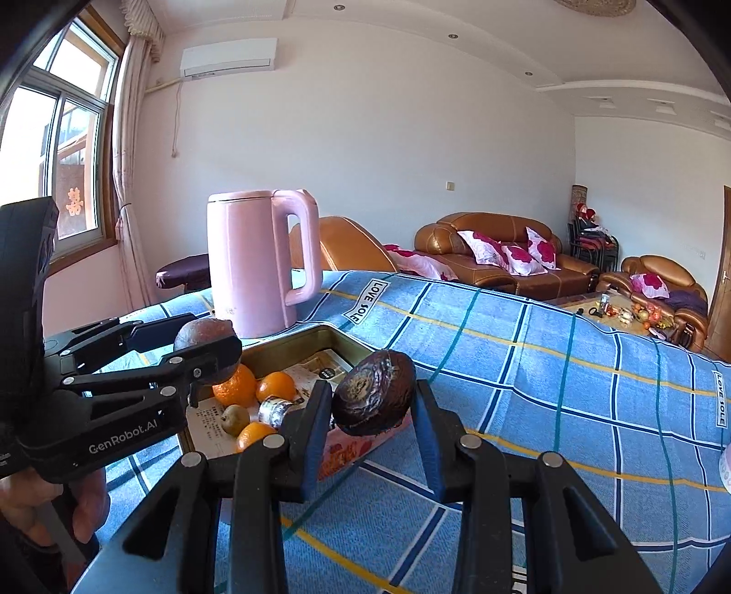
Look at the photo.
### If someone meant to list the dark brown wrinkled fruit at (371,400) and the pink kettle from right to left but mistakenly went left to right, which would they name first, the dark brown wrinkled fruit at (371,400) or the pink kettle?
The pink kettle

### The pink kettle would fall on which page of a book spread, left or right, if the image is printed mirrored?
Right

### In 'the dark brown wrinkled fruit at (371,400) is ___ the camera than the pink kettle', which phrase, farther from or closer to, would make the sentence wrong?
Farther from

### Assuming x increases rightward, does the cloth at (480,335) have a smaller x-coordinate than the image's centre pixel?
No

